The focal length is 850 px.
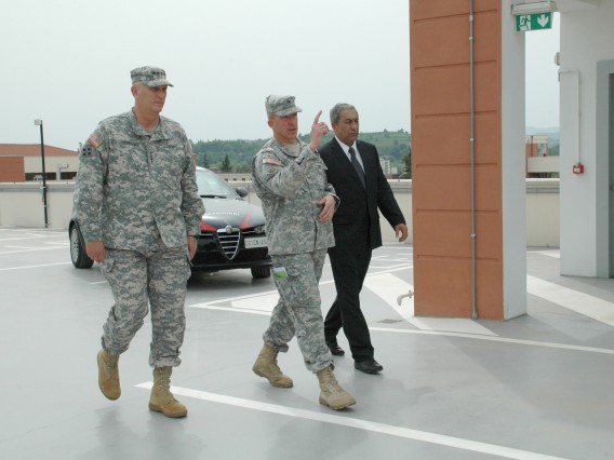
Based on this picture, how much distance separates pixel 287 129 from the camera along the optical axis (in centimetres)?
528

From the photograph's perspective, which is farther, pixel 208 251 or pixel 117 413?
pixel 208 251

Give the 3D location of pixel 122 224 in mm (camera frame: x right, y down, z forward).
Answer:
(-1052, -34, 4882)

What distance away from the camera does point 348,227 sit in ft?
19.4

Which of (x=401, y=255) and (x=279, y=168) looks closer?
(x=279, y=168)

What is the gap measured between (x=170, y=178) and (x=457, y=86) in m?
3.61

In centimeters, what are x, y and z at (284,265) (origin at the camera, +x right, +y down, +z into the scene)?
(-14, 22, 524)

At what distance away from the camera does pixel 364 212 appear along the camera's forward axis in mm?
5974

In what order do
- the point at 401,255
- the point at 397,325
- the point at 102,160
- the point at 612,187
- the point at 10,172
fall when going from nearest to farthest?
the point at 102,160, the point at 397,325, the point at 612,187, the point at 401,255, the point at 10,172

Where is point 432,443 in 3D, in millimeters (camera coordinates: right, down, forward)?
(656, 1112, 4445)

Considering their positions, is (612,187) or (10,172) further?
(10,172)

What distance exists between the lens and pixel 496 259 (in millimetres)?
7622

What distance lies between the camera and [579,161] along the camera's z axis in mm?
10229

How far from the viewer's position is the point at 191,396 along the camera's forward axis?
18.0 feet

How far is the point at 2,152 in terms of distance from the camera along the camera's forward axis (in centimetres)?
6577

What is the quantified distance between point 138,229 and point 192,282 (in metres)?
6.55

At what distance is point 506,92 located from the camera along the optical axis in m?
7.54

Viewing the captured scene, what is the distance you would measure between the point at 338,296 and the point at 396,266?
266 inches

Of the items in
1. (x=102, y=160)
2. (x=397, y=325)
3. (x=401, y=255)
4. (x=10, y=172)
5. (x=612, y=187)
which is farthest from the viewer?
(x=10, y=172)

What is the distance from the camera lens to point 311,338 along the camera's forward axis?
512 cm

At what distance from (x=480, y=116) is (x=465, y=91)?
10.7 inches

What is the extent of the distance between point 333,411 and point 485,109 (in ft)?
11.9

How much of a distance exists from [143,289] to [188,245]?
1.24 ft
